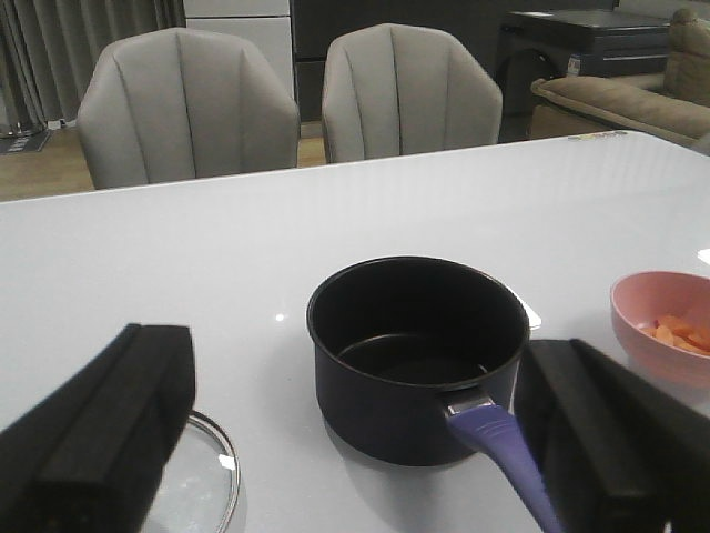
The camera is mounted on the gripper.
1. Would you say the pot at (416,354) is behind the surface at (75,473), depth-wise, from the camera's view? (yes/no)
Yes.
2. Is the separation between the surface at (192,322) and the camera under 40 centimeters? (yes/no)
No.
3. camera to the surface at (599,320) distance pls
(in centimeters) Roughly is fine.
The depth is 54 centimeters.
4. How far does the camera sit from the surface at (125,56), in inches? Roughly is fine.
The surface at (125,56) sits about 45 inches away.
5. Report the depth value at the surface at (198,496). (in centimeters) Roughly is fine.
37 centimeters.
